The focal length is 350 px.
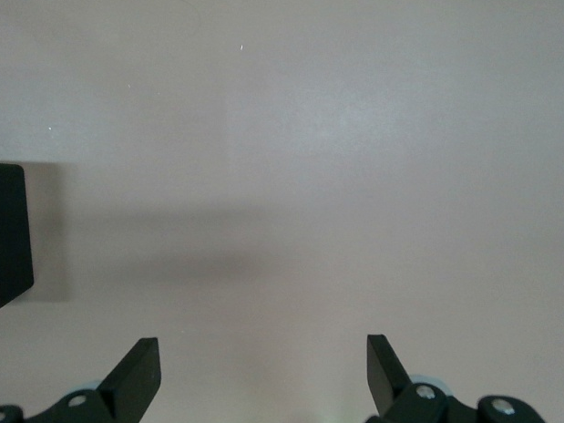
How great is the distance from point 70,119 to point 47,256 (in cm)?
25.0

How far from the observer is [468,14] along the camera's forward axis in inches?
22.32

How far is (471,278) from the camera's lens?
25.12 inches

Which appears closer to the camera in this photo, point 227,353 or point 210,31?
point 210,31

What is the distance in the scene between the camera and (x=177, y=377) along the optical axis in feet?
2.22

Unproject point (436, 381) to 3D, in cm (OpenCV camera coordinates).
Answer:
(30.0, 33.0, 67.1)

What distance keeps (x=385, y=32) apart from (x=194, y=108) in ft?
1.12

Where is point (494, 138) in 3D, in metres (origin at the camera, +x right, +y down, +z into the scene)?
(0.366, -0.126, 0.598)

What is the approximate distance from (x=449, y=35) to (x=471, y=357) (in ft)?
1.92

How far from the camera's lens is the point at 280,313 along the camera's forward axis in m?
0.65

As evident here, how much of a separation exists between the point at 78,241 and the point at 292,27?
52.4cm

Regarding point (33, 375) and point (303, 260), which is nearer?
point (303, 260)

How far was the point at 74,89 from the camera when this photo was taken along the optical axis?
0.59 meters

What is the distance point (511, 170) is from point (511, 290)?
0.731 ft

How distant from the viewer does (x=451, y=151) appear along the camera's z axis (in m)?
0.60

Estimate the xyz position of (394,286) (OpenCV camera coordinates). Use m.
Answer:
(0.207, 0.138, 0.642)

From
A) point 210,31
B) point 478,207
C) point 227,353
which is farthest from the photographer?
point 227,353

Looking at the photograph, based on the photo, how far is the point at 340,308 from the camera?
0.65 m

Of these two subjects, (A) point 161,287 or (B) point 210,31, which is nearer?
(B) point 210,31

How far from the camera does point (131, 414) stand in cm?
12.5

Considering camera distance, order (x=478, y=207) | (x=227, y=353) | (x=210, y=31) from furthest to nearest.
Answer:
(x=227, y=353) > (x=478, y=207) > (x=210, y=31)

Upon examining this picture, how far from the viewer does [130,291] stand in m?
0.65

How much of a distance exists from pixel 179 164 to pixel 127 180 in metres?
0.10
